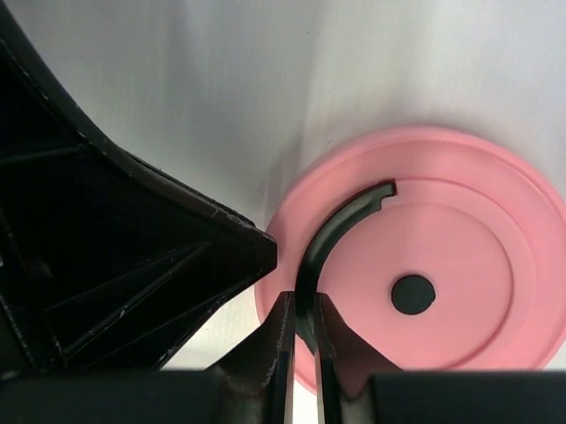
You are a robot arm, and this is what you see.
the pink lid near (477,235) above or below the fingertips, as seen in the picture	above
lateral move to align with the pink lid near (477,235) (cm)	6 right
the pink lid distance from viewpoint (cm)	14
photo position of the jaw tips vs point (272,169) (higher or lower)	lower
